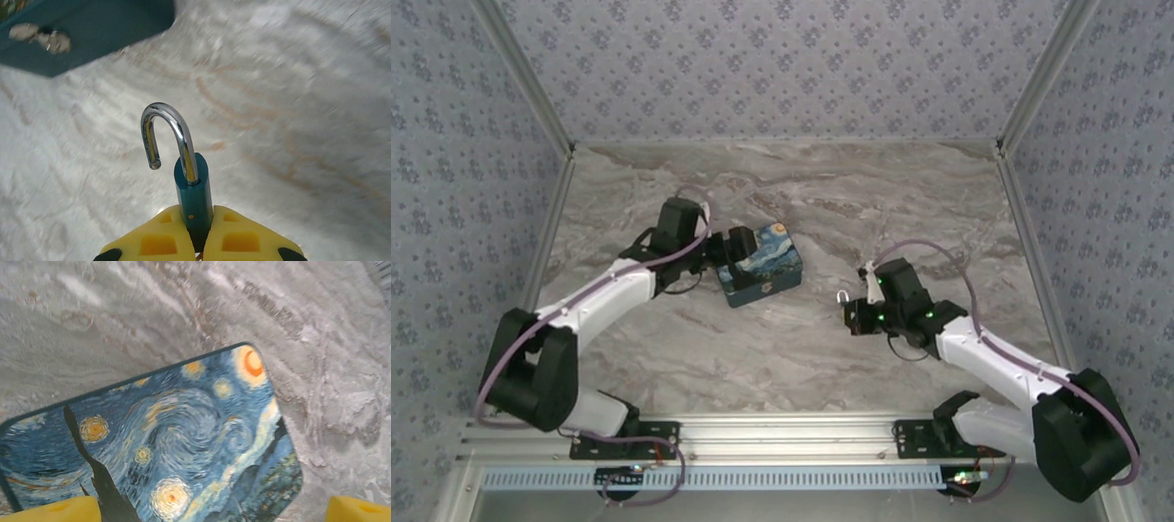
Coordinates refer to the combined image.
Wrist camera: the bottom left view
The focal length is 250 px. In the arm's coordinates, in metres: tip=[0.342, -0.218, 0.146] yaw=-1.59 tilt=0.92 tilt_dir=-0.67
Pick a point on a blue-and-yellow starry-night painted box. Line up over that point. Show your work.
Blue-and-yellow starry-night painted box: pixel (192, 454)
Where the gripper would land: (151, 498)
Offset right in the image ≈ 0.025 m
Offset up in the image ≈ 0.024 m
Image right, in the arm's axes = (cos(yaw), sin(yaw)) = (cos(-1.59), sin(-1.59)) = (-0.019, -1.000)
Image up, in the arm's axes = (-sin(yaw), cos(yaw)) = (1.000, -0.019)
Move = offset right * image right + offset up * image up = 0.025 * (-0.019, -1.000) + 0.024 * (1.000, -0.019) = (0.024, -0.025) m
Goal = tip + move = (0.342, -0.218) + (0.024, -0.025) = (0.366, -0.243) m
Distance to move = sqrt(0.024^2 + (-0.025)^2) = 0.035 m
Lined up before moving (within 0.02 m)? 0.035 >= 0.02, so no
